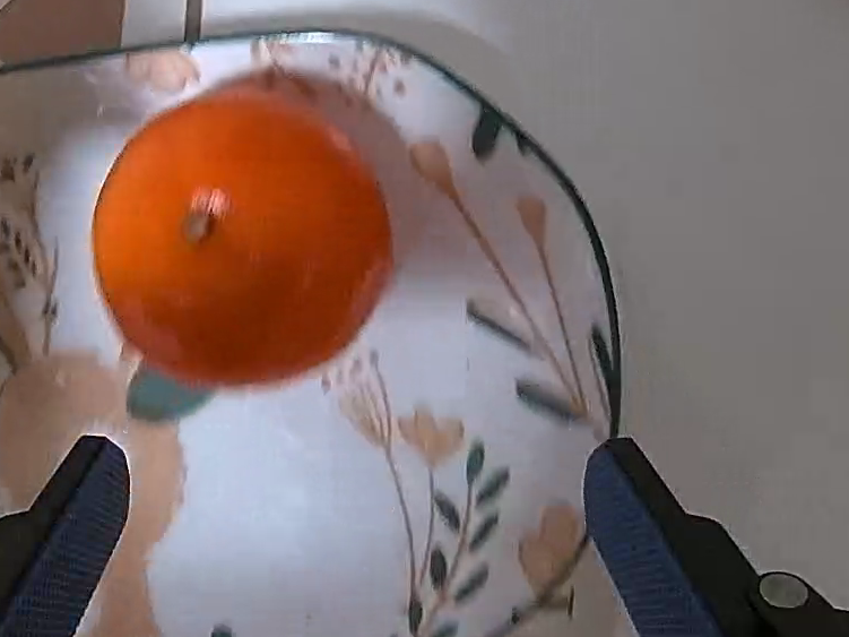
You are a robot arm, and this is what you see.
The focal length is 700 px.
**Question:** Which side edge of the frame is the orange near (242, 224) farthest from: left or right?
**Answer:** right

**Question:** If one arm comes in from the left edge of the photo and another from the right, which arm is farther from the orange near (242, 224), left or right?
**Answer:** right

